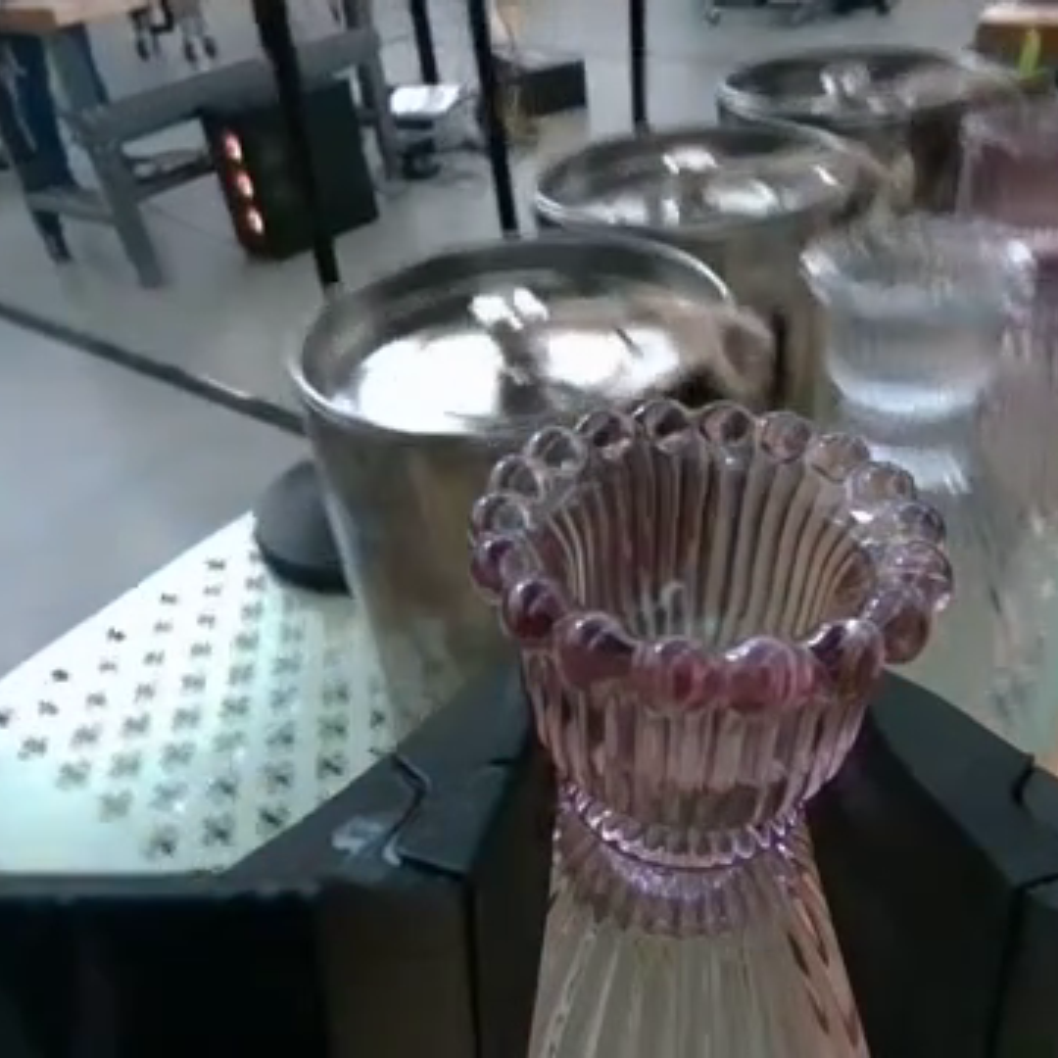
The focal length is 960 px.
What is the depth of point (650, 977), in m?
0.099
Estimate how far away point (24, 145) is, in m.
3.156
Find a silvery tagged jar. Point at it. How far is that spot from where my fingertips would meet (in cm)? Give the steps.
Where the fingertips would meet: pixel (679, 703), depth: about 11.0 cm
Silvery tagged jar: pixel (509, 336), depth: about 17.0 cm
Forward = object depth - fingertip depth = 17.0 - 11.0 = 6.0 cm
Right of the fingertips: about -2.5 cm
Down from the fingertips: about -5.5 cm
Distance = sqrt(forward^2 + right^2 + down^2) = sqrt(6.0^2 + (-2.5)^2 + (-5.5)^2) = 8.5 cm
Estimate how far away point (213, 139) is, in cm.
302.9
